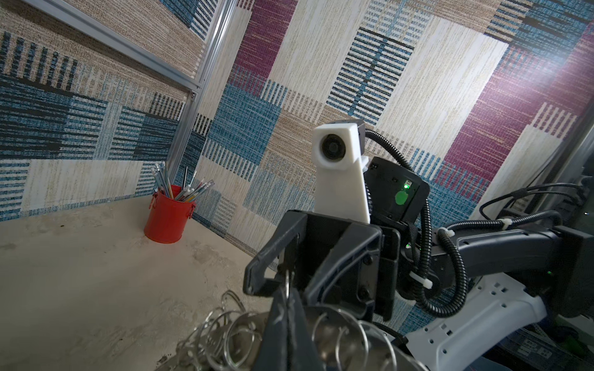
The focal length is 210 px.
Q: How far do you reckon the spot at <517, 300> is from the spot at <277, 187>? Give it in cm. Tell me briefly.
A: roughly 55.2 cm
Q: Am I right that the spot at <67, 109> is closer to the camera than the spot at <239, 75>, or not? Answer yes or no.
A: Yes.
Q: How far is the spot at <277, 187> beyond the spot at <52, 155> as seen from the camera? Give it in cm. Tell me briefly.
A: by 24.8 cm
